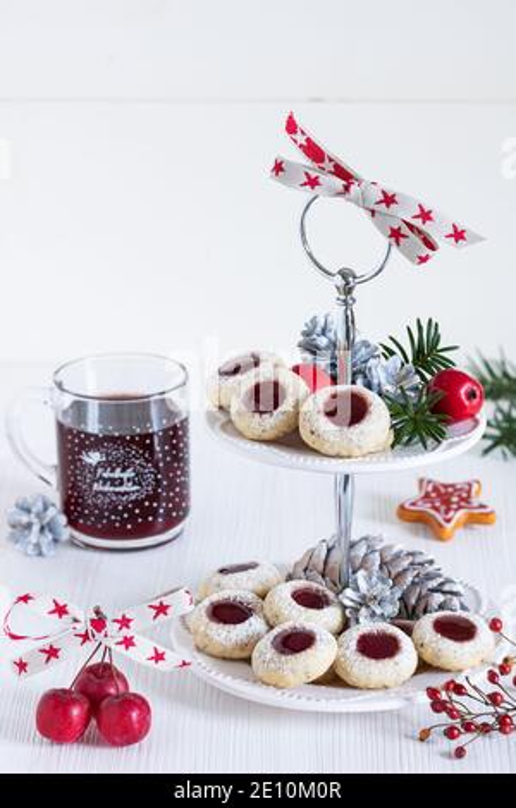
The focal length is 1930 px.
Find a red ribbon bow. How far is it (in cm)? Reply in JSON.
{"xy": [372, 200], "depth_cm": 99.0}
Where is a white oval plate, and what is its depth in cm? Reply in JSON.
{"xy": [317, 691], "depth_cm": 97.3}
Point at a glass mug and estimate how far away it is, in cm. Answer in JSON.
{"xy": [116, 447], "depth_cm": 112.7}
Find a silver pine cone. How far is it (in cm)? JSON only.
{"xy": [389, 566], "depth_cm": 105.8}
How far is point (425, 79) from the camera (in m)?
1.445
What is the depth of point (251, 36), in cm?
143.5
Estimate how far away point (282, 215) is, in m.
1.521
